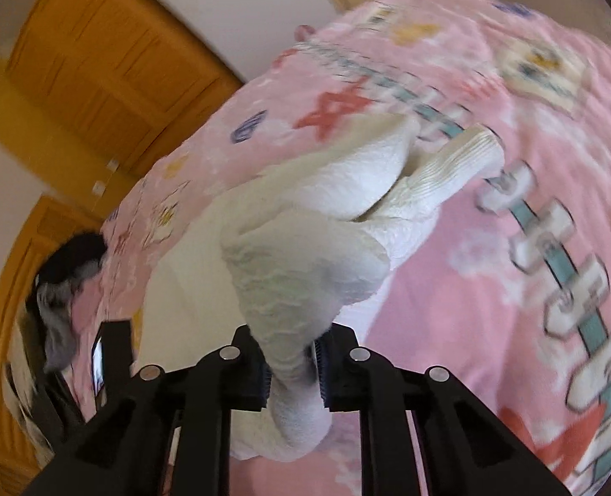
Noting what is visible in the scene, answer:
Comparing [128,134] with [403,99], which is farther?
[128,134]

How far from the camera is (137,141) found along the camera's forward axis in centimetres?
146.6

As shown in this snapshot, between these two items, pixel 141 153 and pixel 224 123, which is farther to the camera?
pixel 141 153

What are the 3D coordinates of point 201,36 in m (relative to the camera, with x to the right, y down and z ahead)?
(-0.655, -1.366, 1.194)

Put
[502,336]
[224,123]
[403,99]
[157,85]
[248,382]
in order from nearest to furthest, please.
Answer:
[248,382], [502,336], [403,99], [224,123], [157,85]

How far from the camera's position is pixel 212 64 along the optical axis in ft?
4.19

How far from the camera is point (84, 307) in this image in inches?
28.66

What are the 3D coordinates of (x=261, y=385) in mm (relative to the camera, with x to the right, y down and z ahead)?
(-14, 43, 74)

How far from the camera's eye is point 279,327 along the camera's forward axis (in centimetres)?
9.6

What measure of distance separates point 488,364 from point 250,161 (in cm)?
52.1

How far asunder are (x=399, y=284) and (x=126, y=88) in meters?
1.85

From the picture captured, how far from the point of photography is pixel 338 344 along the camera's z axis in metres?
0.09

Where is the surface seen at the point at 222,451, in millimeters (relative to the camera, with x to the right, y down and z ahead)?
(-19, 48, 46)

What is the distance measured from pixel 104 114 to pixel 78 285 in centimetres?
123.2

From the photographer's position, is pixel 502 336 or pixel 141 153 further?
pixel 141 153

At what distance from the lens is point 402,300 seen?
234 millimetres

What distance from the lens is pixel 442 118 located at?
0.932ft

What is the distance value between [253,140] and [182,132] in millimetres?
1287

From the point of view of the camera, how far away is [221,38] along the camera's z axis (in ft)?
4.04

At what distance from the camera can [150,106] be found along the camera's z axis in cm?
130.8

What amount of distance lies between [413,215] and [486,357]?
0.465 feet

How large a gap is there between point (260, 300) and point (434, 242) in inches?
8.05

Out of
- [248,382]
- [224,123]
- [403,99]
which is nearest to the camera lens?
[248,382]
